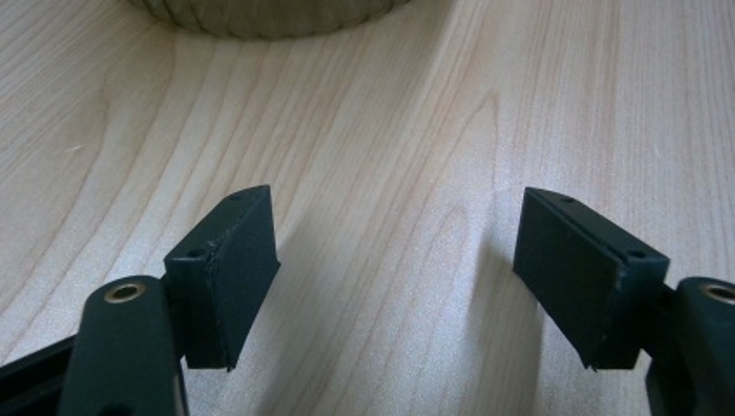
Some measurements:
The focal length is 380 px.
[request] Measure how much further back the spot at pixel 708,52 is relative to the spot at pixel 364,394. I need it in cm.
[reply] 5.8 centimeters
